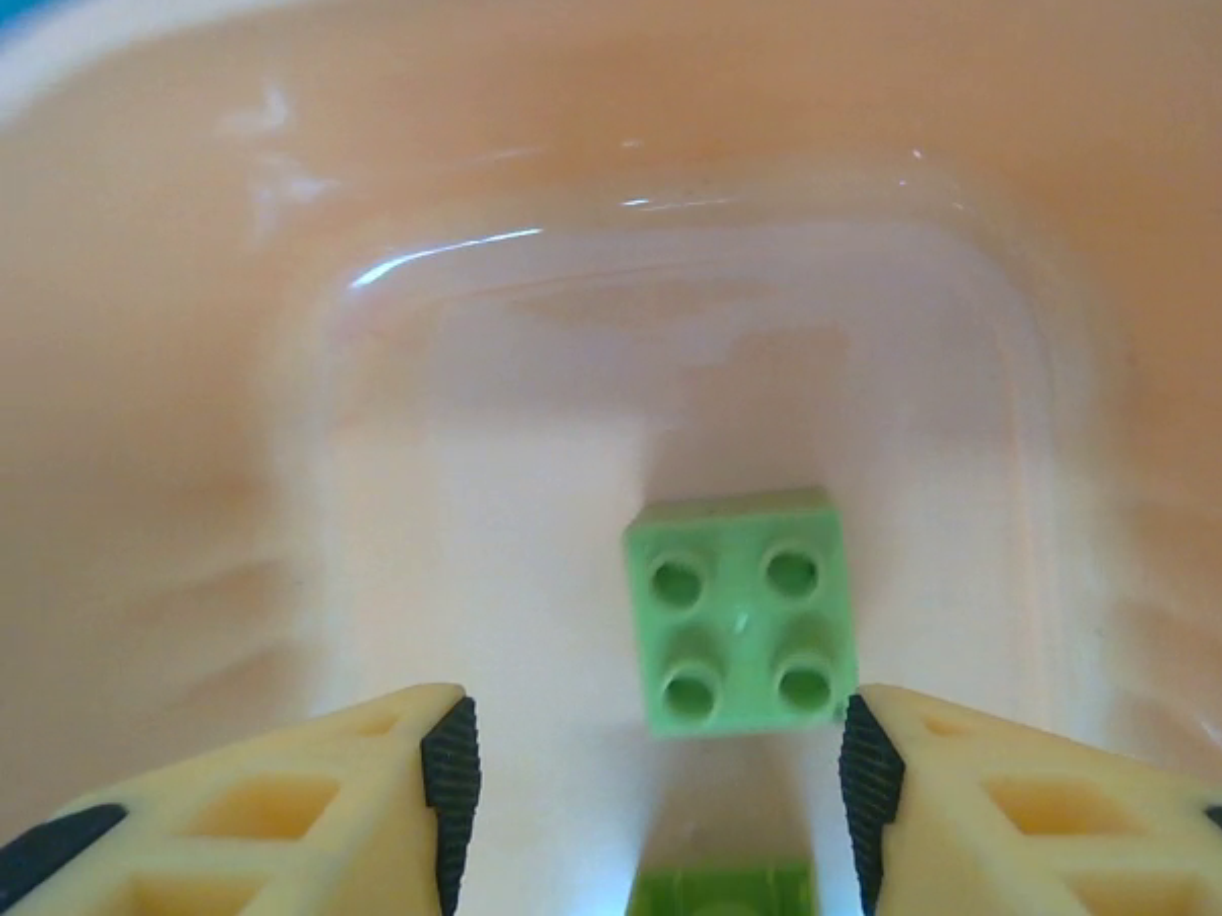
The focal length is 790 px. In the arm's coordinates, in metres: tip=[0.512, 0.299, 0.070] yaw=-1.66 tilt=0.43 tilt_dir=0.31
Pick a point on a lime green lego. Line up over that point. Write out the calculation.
Lime green lego: pixel (740, 608)
Spot straight below the gripper: (684, 662)
Error right in the picture ~ 0.007 m
Error up in the picture ~ 0.008 m
Picture right, in the arm's axes = (cos(yaw), sin(yaw)) = (cos(-1.66), sin(-1.66)) = (-0.089, -0.996)
Picture up, in the arm's axes = (-sin(yaw), cos(yaw)) = (0.996, -0.089)
Move = error right * picture right + error up * picture up = 0.007 * (-0.089, -0.996) + 0.008 * (0.996, -0.089) = (0.007, -0.008) m
Goal = tip + move = (0.512, 0.299) + (0.007, -0.008) = (0.519, 0.291) m
Length of the move = sqrt(0.007**2 + (-0.008)**2) = 0.011 m
Lined up before moving (within 0.02 m)? 0.011 < 0.02, so yes
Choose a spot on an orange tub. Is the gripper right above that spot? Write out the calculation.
Orange tub: pixel (203, 390)
Spot straight below the gripper: (684, 662)
Error right in the picture ~ -0.079 m
Error up in the picture ~ 0.038 m
Picture right, in the arm's axes = (cos(yaw), sin(yaw)) = (cos(-1.66), sin(-1.66)) = (-0.089, -0.996)
Picture up, in the arm's axes = (-sin(yaw), cos(yaw)) = (0.996, -0.089)
Move = error right * picture right + error up * picture up = -0.079 * (-0.089, -0.996) + 0.038 * (0.996, -0.089) = (0.045, 0.075) m
Goal = tip + move = (0.512, 0.299) + (0.045, 0.075) = (0.557, 0.374) m
Length of the move = sqrt(0.045**2 + 0.075**2) = 0.087 m
Lined up (within 0.02 m)? 0.087 >= 0.02, so no
